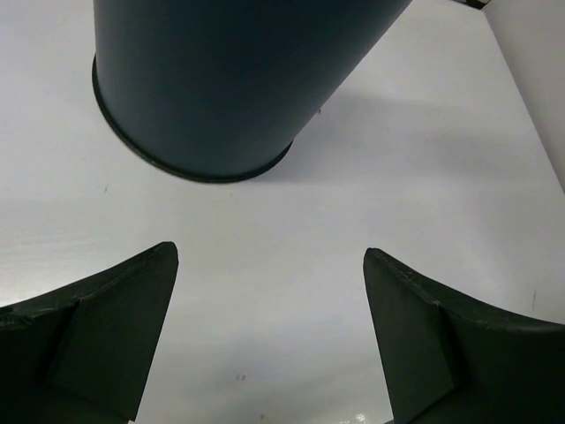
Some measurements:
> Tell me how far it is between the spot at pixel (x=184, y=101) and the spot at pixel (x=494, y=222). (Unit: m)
0.510
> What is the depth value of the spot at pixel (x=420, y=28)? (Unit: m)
0.642
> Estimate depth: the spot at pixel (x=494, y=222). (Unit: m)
0.545
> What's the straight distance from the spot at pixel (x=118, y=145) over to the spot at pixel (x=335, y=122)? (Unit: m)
0.271
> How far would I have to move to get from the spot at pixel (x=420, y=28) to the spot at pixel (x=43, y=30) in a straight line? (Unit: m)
0.603
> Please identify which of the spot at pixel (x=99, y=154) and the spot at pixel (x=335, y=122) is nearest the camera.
spot at pixel (x=99, y=154)
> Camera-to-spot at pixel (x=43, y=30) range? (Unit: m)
0.338
